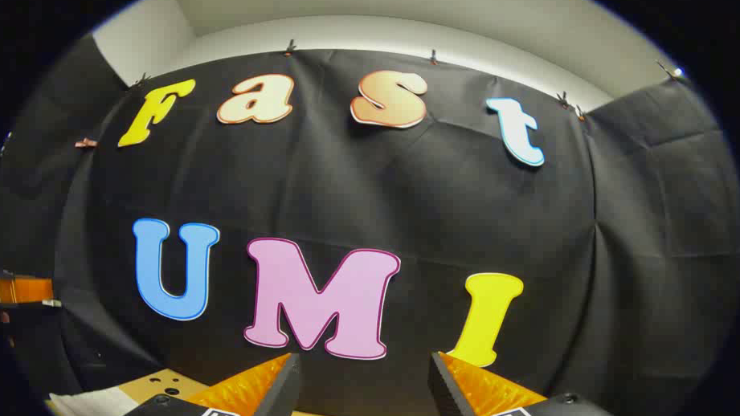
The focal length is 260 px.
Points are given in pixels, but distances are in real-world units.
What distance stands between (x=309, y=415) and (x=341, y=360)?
0.33m

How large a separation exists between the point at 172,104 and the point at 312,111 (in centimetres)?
49.4

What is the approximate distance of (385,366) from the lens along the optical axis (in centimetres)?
53.3

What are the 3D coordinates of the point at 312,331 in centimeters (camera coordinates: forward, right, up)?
(53.6, -13.9, -32.9)

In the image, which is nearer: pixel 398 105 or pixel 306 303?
pixel 306 303

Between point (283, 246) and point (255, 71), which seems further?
point (255, 71)

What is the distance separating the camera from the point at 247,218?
0.59 m

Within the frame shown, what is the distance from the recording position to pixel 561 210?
25.25 inches

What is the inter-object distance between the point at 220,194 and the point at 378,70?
0.65 m

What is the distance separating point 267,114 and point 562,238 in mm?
961

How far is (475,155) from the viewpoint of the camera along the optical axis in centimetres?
66.5

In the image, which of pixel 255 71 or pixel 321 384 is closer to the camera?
pixel 321 384

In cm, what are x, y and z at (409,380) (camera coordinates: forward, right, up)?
(52.7, 10.9, -50.6)

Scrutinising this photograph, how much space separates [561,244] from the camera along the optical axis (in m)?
0.61

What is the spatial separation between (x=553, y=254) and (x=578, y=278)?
159mm

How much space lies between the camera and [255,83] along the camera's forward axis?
698 mm

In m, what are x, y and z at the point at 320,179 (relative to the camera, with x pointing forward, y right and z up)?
(0.617, -0.118, 0.081)

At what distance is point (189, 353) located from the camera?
0.52 metres

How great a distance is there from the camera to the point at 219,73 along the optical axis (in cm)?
66.4

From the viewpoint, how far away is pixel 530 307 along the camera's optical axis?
22.48 inches

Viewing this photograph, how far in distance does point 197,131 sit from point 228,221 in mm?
342
